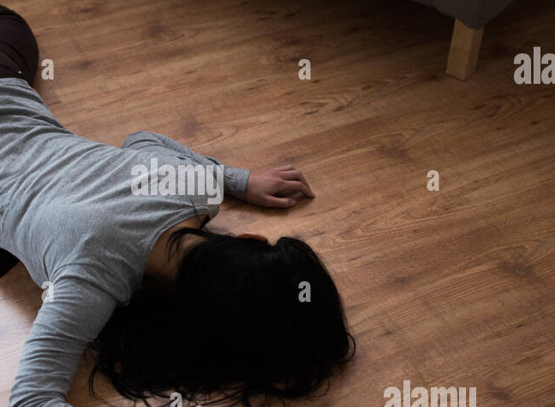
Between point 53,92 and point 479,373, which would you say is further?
point 53,92

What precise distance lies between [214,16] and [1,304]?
3.15 ft

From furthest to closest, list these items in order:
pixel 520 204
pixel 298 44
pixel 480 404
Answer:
1. pixel 298 44
2. pixel 520 204
3. pixel 480 404

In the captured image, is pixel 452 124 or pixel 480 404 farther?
pixel 452 124

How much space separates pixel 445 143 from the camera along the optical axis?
6.50ft

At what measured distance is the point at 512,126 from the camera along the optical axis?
2038mm

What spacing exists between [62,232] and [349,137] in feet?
2.38

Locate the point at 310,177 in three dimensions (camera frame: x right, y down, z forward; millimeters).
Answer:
(62, -50, 1874)

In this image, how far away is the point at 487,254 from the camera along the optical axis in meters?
1.76

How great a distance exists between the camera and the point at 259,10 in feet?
7.50

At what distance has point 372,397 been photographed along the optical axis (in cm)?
151

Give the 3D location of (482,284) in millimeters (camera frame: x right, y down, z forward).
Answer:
(349, 139, 1703)

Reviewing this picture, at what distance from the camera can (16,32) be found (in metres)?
1.92

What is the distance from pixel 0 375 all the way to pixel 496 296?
835 millimetres

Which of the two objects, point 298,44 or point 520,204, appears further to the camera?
point 298,44

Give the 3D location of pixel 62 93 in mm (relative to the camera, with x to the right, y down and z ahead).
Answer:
(-449, -231, 2000)

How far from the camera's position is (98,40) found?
2149 mm

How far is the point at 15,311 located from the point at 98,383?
0.68 ft

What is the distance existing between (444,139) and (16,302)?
92 centimetres

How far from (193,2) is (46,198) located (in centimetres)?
92

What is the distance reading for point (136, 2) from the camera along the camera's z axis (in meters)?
2.28

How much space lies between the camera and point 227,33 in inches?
87.0

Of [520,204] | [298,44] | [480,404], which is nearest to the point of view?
[480,404]
